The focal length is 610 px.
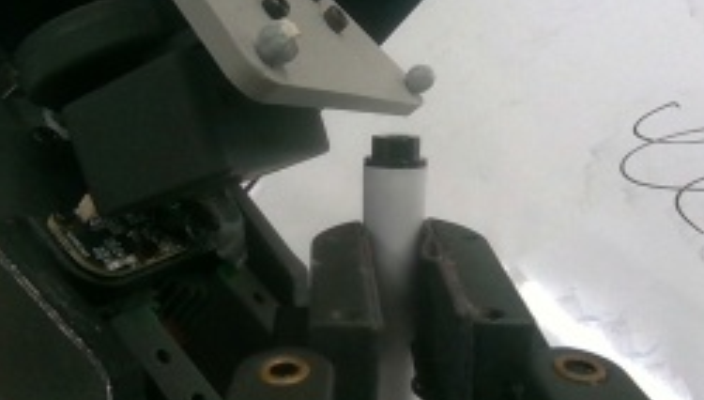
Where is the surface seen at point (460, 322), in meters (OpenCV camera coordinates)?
(0.017, 0.019, 0.095)

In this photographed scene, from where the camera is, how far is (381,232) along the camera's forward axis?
12.5 centimetres

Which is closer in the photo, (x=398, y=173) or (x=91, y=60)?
(x=91, y=60)

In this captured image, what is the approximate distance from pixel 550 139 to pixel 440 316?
17.7cm

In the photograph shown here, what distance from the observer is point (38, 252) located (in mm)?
79

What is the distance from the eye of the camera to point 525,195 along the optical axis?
25.4 cm

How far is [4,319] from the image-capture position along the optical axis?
0.251ft

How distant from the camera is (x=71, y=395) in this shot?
7.5cm

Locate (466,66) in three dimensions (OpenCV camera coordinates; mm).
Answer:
(56, -65, 305)

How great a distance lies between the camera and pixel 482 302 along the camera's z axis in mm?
98

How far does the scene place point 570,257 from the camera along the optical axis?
0.232 metres

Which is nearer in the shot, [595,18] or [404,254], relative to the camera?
[404,254]

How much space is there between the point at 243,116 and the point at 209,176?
1.0 cm

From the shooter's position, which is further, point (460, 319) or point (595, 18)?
point (595, 18)

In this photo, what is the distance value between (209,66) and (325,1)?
25 millimetres

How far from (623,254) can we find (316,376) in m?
0.174

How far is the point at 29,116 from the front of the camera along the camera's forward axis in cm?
9.2

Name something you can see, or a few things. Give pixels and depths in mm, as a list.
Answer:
- white marker [392, 221]: 123 mm
